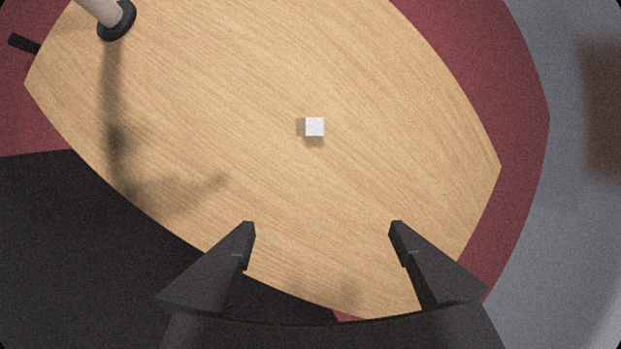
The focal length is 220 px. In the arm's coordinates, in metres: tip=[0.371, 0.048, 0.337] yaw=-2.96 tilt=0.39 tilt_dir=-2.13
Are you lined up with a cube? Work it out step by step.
Cube: pixel (312, 127)
Going straight down, the gripper lands at: (270, 169)
Offset right in the picture ≈ 0.065 m
Offset up in the picture ≈ 0.069 m
Picture right, in the arm's axes = (cos(yaw), sin(yaw)) = (cos(-2.96), sin(-2.96)) = (-0.984, -0.181)
Picture up, in the arm's axes = (-sin(yaw), cos(yaw)) = (0.181, -0.984)
Move = offset right × picture right + offset up × picture up = 0.065 × (-0.984, -0.181) + 0.069 × (0.181, -0.984) = (-0.051, -0.080) m
Target = tip + move = (0.371, 0.048) + (-0.051, -0.080) = (0.320, -0.032) m
Length of the move = √((-0.051)² + (-0.080)²) = 0.095 m
Lined up (within 0.02 m)? 0.095 ≥ 0.02, so no
